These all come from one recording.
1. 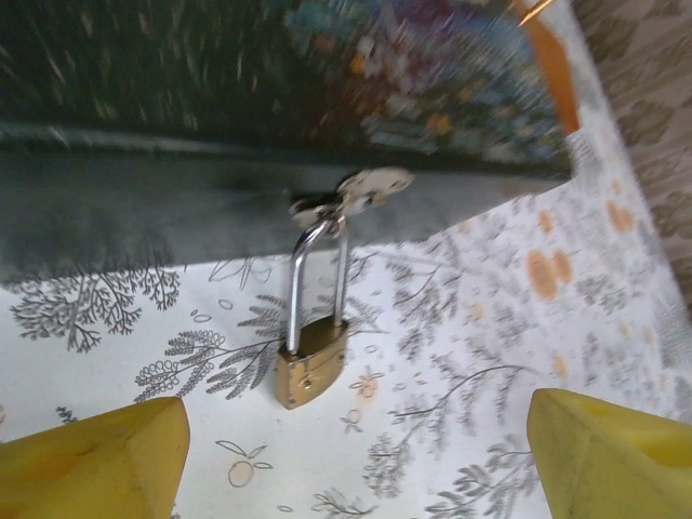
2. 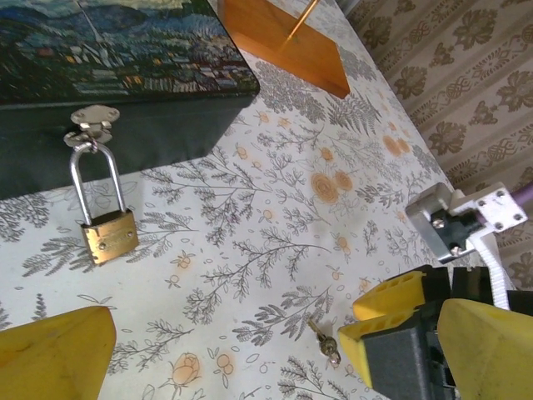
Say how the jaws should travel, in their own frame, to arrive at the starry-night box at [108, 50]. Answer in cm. 9 centimeters left, 7 centimeters up, 12 centimeters forward
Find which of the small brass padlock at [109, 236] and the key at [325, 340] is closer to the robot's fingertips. the small brass padlock
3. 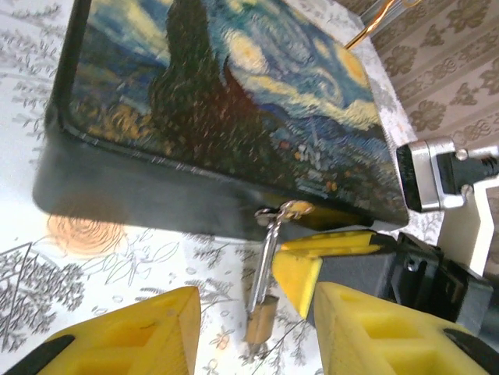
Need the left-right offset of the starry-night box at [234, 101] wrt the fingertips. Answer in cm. 1 centimeter left
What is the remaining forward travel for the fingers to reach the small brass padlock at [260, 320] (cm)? approx. 6 centimeters
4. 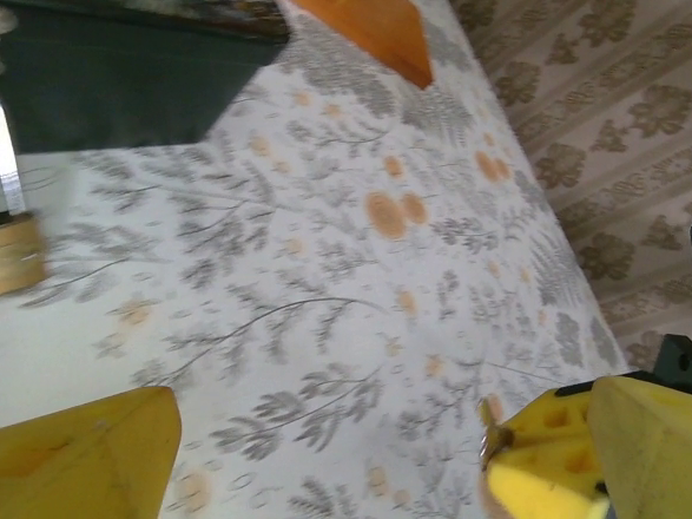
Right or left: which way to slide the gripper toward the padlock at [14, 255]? left
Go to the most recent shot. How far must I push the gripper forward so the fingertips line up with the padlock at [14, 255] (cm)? approx. 7 centimeters
